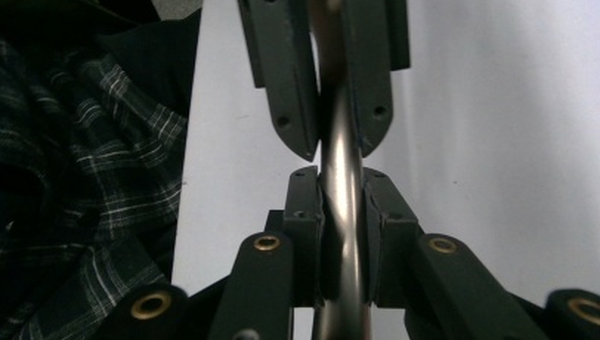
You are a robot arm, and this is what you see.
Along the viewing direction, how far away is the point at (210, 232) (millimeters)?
Approximately 149 mm.

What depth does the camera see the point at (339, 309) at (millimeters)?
Approximately 75 mm.

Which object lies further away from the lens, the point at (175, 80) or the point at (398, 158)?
The point at (175, 80).

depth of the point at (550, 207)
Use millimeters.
Approximately 129 mm.

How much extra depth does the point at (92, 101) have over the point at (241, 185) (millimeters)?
Approximately 96 mm.

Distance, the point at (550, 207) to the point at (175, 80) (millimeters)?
Approximately 240 mm.

